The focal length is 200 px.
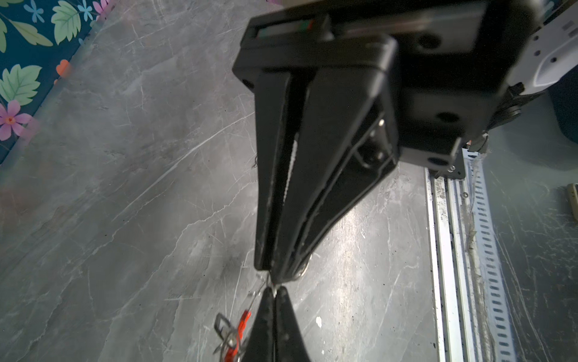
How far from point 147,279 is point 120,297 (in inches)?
1.52

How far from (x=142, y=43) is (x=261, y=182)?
1.651 ft

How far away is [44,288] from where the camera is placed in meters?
0.275

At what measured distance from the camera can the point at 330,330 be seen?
0.301 metres

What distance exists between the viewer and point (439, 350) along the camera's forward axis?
0.312 meters

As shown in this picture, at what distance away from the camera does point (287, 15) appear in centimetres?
8.6

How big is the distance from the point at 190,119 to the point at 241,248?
24.0 cm

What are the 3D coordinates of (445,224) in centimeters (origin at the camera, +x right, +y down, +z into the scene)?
(31.4, 7.3, 37.6)

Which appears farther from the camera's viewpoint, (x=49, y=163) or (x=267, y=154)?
(x=49, y=163)

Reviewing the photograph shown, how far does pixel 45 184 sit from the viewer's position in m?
0.314

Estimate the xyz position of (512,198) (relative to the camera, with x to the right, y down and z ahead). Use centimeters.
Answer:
(47.5, 2.9, 40.7)

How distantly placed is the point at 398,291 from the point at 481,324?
142 millimetres

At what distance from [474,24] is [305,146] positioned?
0.052m

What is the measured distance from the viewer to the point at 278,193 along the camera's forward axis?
8.9 cm

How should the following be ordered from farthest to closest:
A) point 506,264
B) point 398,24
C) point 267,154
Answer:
point 506,264 > point 267,154 > point 398,24

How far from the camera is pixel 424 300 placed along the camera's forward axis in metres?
0.331

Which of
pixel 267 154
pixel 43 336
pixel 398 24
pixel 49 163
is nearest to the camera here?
pixel 398 24

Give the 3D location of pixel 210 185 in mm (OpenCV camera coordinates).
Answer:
(-113, 4, 345)

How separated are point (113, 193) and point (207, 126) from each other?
0.183 metres

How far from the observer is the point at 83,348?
261 mm

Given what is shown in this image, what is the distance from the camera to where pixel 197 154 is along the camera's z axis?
0.359m

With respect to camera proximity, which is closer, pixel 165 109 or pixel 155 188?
pixel 155 188

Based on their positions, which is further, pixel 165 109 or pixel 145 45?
pixel 145 45
